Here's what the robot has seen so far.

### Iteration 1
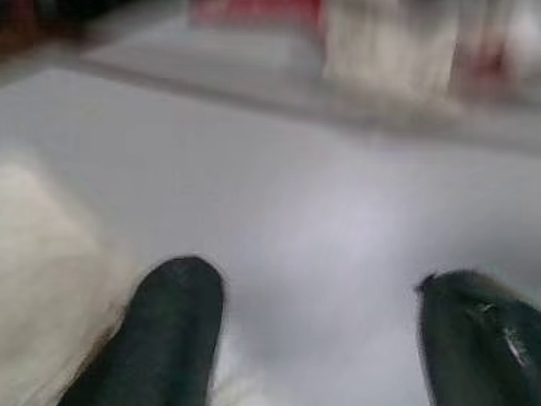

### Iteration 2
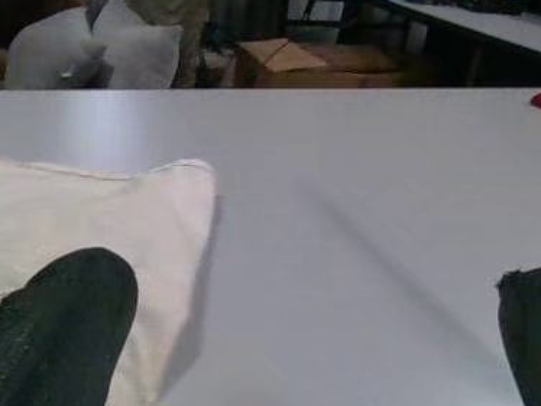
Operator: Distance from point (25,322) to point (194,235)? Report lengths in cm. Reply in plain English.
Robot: It's about 30.0 cm.
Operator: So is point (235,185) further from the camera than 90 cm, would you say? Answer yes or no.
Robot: No
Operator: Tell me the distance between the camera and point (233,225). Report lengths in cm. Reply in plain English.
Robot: Somewhere near 41.0 cm.
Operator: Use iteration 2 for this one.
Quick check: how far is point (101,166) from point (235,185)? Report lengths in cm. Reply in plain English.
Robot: About 10.8 cm, straight-line.
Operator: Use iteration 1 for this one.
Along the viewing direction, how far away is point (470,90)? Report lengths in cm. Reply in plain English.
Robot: I'd estimate 61.6 cm.
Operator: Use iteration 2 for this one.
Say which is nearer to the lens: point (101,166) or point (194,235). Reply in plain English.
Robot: Looks like point (194,235).
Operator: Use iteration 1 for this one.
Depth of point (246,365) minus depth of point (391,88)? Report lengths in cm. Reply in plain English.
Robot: -23.3 cm, approximately.
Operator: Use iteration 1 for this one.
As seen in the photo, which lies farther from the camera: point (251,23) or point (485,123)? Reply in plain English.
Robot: It would be point (251,23).
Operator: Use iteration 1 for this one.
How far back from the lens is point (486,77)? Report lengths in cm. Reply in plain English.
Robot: Roughly 60.6 cm.
